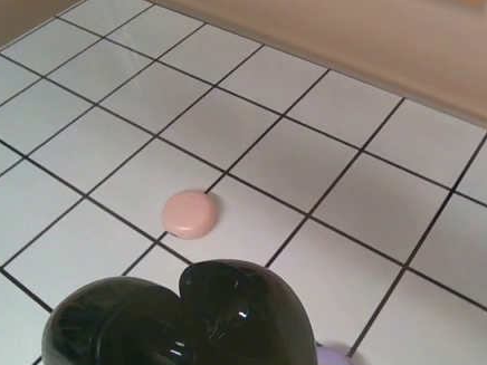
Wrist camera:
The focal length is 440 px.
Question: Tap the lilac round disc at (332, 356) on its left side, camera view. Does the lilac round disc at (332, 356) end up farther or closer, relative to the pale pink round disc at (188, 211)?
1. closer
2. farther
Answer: 2. farther

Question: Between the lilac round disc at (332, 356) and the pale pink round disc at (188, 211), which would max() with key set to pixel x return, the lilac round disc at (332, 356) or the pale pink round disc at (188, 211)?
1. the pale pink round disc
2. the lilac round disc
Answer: 2. the lilac round disc

